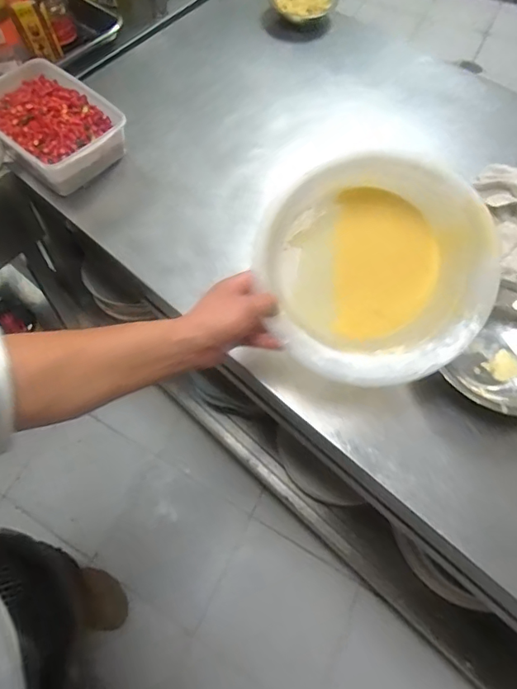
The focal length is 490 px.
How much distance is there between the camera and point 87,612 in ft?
3.47

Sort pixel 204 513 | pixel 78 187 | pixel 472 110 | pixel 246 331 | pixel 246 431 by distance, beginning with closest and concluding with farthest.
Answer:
pixel 246 331 → pixel 78 187 → pixel 472 110 → pixel 246 431 → pixel 204 513

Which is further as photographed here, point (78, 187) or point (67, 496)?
point (67, 496)

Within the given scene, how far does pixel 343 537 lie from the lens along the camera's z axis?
1228 millimetres

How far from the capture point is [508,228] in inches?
30.51

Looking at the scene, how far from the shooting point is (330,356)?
598 mm

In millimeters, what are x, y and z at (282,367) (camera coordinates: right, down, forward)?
(31, 28, 722)

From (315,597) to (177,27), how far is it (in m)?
1.30

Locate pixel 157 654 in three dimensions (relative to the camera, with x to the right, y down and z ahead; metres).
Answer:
(-0.243, 0.705, 1.224)

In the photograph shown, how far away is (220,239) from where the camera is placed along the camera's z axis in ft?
2.53

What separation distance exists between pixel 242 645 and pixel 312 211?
104.4 centimetres

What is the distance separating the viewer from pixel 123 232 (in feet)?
2.47

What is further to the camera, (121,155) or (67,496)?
(67,496)

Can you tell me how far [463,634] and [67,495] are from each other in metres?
0.94

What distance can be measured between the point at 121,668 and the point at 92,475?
0.42 m

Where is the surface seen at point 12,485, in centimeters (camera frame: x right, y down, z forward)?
(-63.5, 35.8, 125.7)

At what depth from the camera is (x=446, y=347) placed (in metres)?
0.59

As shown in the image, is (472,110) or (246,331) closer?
(246,331)

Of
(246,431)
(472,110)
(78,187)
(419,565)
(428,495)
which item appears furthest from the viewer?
(246,431)

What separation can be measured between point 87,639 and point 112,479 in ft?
1.14

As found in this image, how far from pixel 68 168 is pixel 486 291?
0.61 m

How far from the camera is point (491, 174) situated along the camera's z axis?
82.5 centimetres

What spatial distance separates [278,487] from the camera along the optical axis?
4.025ft
